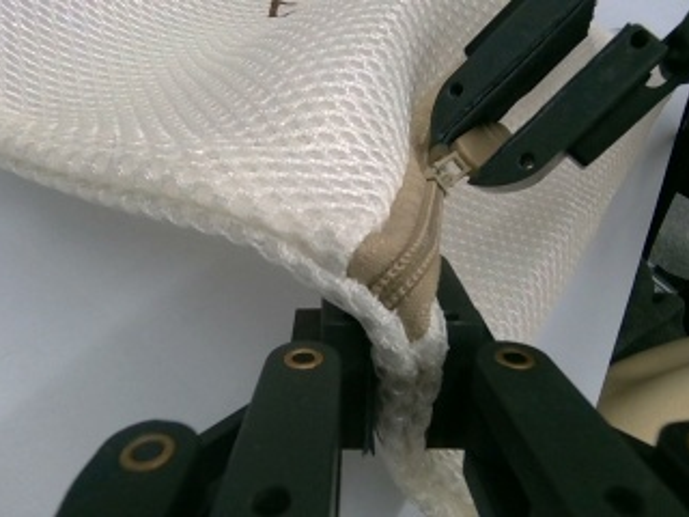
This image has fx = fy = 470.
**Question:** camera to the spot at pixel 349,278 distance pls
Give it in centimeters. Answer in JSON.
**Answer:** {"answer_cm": 6.9}

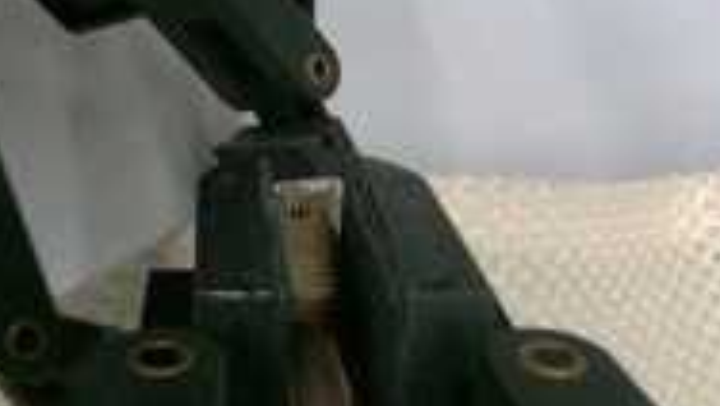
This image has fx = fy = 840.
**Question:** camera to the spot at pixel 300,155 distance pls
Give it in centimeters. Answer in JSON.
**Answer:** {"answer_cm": 11.6}

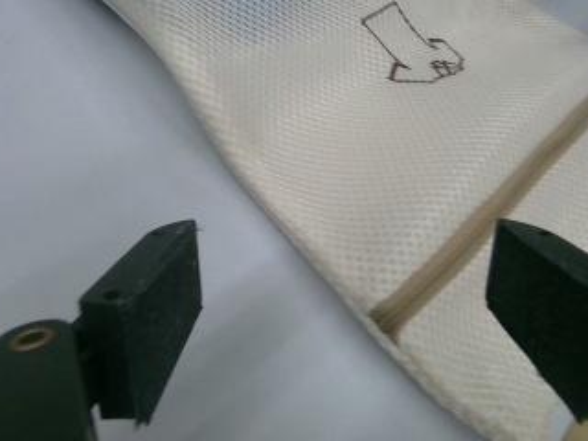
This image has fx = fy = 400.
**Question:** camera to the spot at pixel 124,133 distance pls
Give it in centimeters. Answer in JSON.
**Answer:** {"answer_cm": 17.4}

